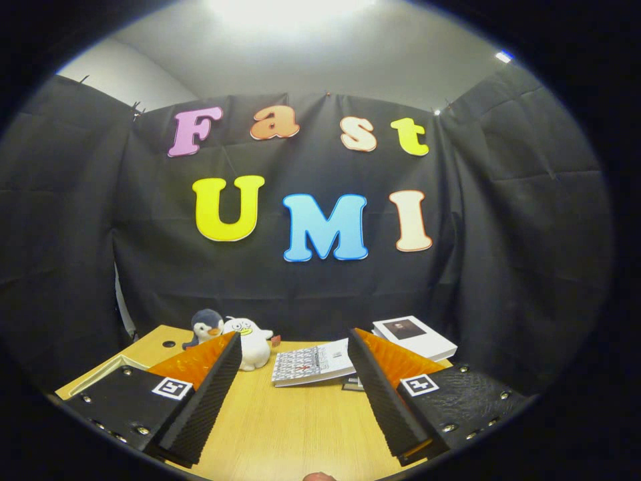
Comparing the spot at pixel (193, 322) and the spot at pixel (156, 135), the smaller distance from the camera belongs to the spot at pixel (193, 322).
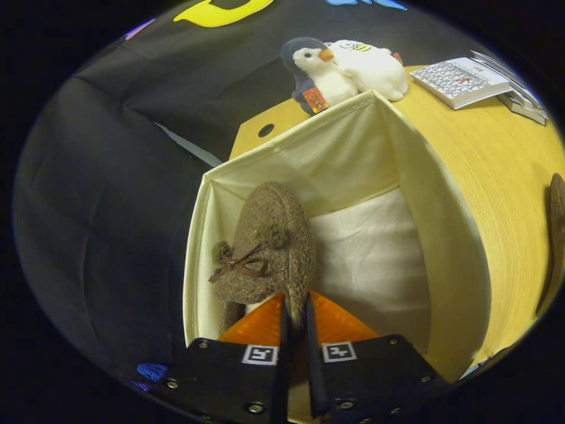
Comparing the spot at pixel (226, 99) and the spot at pixel (432, 135), the smaller distance from the camera belongs to the spot at pixel (432, 135).
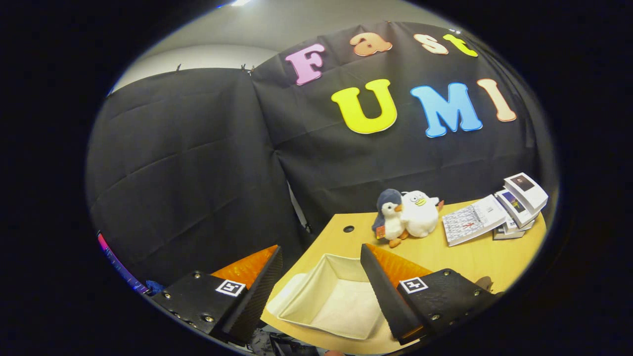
Comparing the spot at pixel (288, 163) and the spot at pixel (350, 97), the smaller distance from the camera belongs to the spot at pixel (350, 97).
